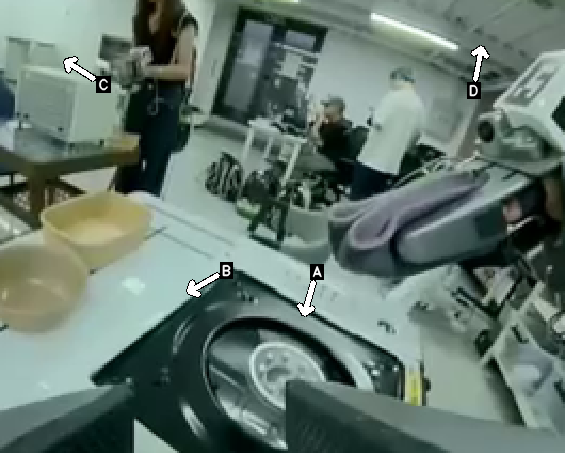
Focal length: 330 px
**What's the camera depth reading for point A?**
about 0.35 m

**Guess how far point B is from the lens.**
about 0.30 m

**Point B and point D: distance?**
about 5.80 m

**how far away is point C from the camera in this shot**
about 4.13 m

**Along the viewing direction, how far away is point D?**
about 4.39 m

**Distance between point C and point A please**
about 5.75 m

